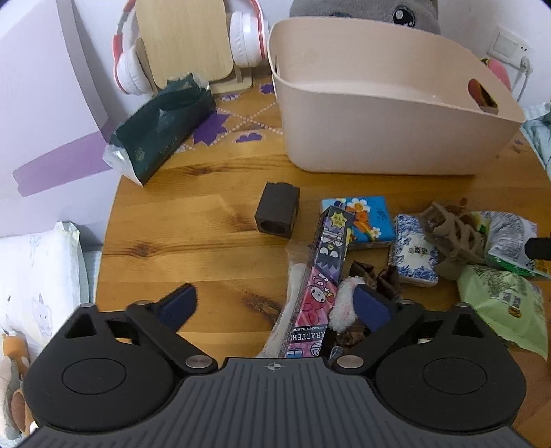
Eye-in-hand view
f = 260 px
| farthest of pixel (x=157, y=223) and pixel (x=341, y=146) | Pixel (x=157, y=223) |
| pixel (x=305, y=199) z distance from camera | 26.6 cm |
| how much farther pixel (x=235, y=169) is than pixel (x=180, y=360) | 23.0 cm |
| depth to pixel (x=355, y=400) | 4.7 cm |
